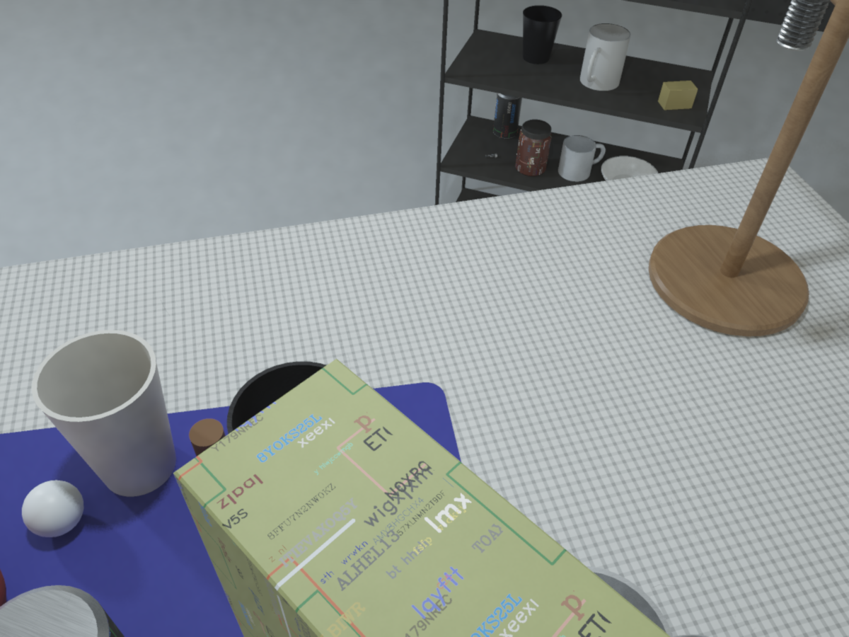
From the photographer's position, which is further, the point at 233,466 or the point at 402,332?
the point at 402,332

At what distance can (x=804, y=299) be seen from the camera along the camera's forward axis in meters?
0.657

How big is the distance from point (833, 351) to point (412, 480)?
570mm

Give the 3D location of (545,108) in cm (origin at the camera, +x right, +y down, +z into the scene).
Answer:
(42.4, -73.3, 251.0)

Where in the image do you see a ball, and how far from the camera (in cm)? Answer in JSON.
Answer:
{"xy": [52, 508], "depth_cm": 47.4}

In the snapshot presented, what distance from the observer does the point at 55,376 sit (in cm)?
47.2

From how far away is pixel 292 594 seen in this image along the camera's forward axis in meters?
0.172

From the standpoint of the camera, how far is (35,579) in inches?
18.72

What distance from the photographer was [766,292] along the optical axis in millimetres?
662

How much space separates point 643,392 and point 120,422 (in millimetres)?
400

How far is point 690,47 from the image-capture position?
286.0cm

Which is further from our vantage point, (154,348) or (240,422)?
(154,348)

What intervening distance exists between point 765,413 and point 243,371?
43.1 centimetres

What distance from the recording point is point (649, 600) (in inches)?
15.46

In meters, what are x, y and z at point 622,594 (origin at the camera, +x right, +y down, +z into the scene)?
(0.112, 0.156, 0.407)

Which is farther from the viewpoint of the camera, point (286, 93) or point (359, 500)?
point (286, 93)

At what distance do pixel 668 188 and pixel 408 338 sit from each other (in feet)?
1.196

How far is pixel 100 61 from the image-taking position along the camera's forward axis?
2.666 meters
